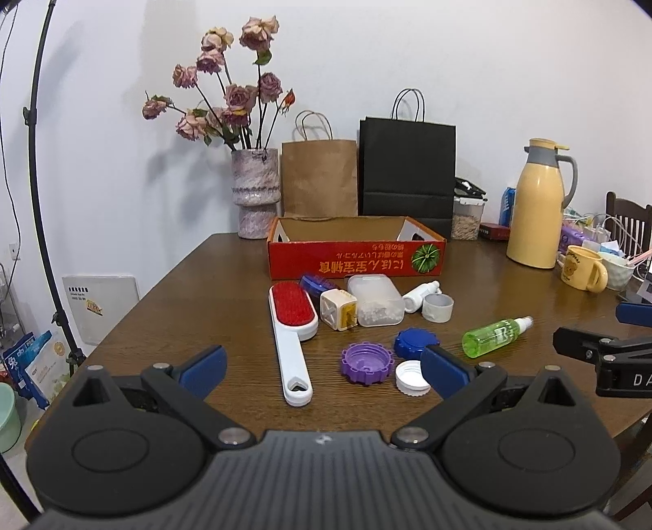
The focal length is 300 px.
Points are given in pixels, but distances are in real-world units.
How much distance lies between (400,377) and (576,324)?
0.36 meters

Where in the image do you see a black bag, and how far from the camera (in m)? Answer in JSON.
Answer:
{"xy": [408, 163], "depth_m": 0.751}

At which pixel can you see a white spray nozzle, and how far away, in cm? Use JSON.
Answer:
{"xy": [420, 293], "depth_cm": 43.7}

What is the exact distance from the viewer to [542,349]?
0.33 m

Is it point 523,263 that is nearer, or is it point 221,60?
point 221,60

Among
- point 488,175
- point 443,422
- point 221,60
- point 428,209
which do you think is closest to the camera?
point 443,422

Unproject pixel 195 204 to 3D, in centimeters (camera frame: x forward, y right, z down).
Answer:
(88.7, -40.9, -21.4)

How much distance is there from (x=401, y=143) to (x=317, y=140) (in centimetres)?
22.9

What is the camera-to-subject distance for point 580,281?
49.6cm

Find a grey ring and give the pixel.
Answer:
[438,308]

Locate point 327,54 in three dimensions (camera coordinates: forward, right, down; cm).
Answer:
(73.2, 0.8, -64.1)

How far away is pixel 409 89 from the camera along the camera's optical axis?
2.486 ft

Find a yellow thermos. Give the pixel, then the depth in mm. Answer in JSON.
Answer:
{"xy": [538, 204], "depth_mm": 579}

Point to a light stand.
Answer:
[33,163]

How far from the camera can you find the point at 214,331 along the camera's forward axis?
0.39m

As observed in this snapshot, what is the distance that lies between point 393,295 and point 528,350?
0.686 ft

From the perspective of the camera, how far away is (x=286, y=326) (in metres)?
0.36

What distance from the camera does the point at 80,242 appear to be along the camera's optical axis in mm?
908

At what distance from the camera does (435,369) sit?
123mm

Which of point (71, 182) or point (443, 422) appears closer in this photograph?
point (443, 422)

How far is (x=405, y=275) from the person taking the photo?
22.40 inches

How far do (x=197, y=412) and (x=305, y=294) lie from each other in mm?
364

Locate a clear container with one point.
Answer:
(375, 305)
